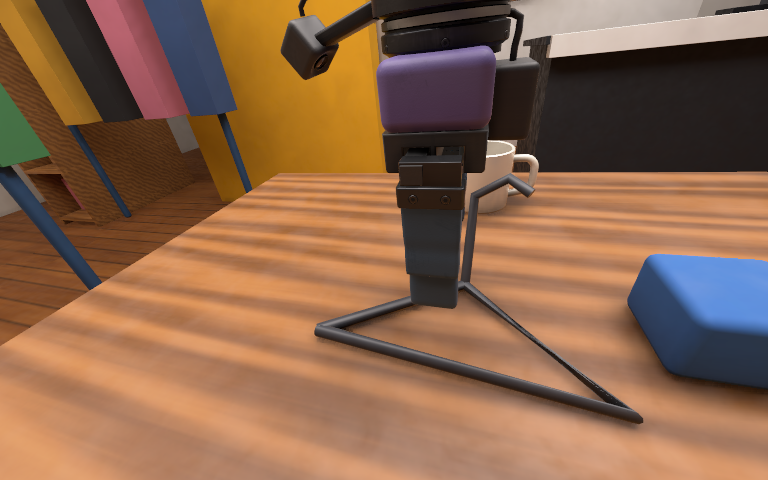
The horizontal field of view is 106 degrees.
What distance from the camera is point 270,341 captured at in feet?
0.905

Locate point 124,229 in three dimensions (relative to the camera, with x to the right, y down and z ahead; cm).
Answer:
(-227.5, -9.2, 254.8)

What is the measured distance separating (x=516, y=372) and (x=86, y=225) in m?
3.808

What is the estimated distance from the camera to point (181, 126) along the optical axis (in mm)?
5030

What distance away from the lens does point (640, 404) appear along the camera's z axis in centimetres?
19.8

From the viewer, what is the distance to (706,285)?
0.204 m

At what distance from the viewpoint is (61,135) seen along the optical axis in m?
2.362

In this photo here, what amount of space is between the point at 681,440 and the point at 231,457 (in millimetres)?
286

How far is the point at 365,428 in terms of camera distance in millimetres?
202

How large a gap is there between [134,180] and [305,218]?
3.404 metres

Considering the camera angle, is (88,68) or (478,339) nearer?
(478,339)

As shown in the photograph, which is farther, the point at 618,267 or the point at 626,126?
the point at 626,126

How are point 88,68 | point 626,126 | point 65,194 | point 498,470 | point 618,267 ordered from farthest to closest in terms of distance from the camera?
point 65,194, point 88,68, point 626,126, point 618,267, point 498,470

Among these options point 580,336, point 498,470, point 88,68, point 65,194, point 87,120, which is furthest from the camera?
point 65,194

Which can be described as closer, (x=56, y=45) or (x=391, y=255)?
(x=391, y=255)

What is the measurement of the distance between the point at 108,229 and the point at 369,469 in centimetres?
342.9

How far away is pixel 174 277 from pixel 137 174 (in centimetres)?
342.8

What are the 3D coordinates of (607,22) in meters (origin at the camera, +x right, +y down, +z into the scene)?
(2.111, -2.055, 2.746)

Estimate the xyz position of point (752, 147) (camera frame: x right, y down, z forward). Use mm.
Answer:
(1993, -500, 1572)

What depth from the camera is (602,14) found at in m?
2.727

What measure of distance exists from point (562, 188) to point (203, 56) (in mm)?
2039

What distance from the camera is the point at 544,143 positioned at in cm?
182.7

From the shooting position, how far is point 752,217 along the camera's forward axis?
0.371 m
